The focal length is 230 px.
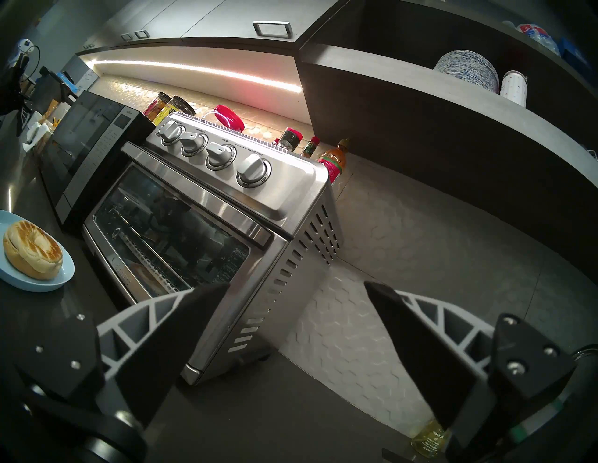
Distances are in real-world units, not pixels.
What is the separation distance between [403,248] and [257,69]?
0.66 metres

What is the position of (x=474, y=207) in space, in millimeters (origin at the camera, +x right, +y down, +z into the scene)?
(497, -51, 576)

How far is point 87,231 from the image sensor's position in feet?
1.22

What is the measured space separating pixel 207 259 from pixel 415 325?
0.27 meters

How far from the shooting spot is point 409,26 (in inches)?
22.62

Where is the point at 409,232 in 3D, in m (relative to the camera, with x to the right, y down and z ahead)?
(0.309, 0.017, 0.603)

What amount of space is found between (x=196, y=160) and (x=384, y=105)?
1.347 feet

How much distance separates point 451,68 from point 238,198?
569 millimetres

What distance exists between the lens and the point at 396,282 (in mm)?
572

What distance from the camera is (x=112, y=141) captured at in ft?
1.37

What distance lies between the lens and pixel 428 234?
58.8cm

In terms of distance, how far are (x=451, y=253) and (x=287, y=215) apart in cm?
51.0

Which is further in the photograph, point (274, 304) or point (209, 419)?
point (274, 304)

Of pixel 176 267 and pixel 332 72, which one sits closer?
pixel 176 267

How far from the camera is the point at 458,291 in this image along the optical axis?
20.68 inches

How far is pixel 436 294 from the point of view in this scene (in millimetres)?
538

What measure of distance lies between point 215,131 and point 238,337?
0.32m

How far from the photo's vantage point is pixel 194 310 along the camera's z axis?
0.284 ft

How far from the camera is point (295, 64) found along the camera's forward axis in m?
0.51

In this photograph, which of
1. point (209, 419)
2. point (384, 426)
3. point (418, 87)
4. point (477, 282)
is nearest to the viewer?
point (209, 419)

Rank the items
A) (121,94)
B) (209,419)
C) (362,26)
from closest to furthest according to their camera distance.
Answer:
1. (209,419)
2. (362,26)
3. (121,94)

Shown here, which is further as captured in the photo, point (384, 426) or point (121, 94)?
point (121, 94)

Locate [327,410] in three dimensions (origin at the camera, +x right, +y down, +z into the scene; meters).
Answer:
(0.065, 0.377, 0.418)
